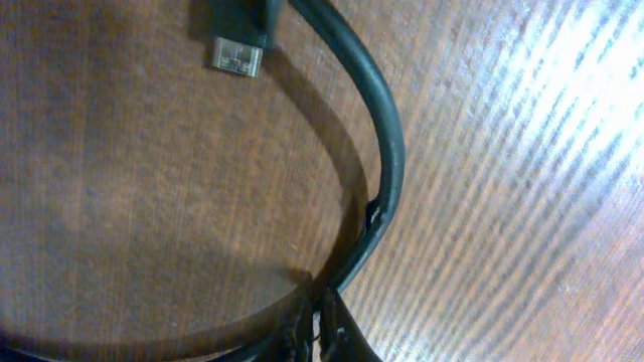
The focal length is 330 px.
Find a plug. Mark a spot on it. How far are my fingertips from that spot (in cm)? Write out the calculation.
Where the fingertips would meet: pixel (318, 300), depth ≈ 9.5 cm
Plug: pixel (245, 18), depth ≈ 7.9 cm
Forward = object depth - fingertip depth = 7.9 - 9.5 = -1.6 cm
Right of the fingertips ≈ -1.8 cm
Down from the fingertips ≈ -7.4 cm
Straight-line distance = √(forward² + right² + down²) = √((-1.6)² + (-1.8)² + (-7.4)²) = 7.8 cm
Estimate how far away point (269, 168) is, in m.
0.092
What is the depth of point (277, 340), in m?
0.062
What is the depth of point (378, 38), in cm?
8.2
